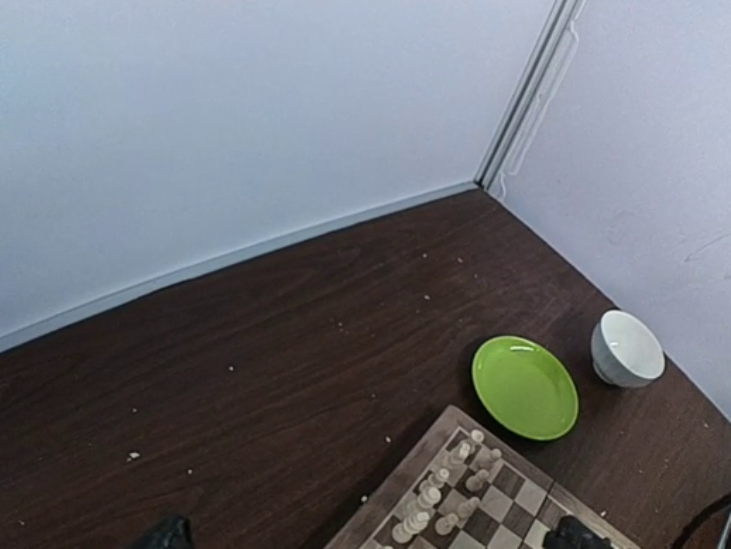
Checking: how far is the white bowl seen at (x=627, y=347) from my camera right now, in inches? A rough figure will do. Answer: approx. 24 in
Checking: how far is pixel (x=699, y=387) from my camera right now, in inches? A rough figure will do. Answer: approx. 28 in
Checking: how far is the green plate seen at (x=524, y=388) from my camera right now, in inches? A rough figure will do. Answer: approx. 22 in
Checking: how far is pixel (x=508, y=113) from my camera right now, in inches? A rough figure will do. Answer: approx. 33 in
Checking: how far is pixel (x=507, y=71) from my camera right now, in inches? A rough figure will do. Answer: approx. 30 in
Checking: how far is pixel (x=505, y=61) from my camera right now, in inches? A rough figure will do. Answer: approx. 29 in
